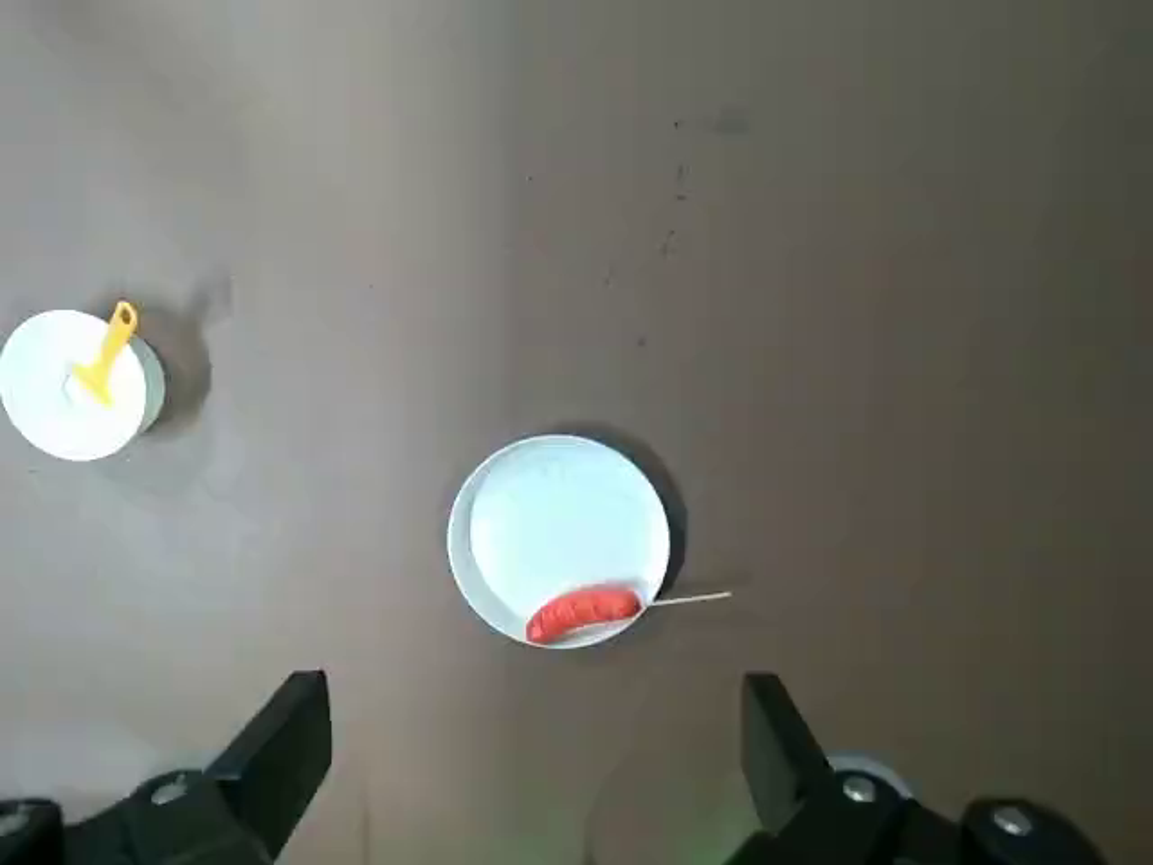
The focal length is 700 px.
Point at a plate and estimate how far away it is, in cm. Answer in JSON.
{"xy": [559, 514], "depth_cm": 58.7}
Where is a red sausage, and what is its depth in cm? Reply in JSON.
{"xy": [595, 604], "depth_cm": 57.3}
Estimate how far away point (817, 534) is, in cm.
58.5
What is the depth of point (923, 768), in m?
0.613
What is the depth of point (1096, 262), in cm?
54.4
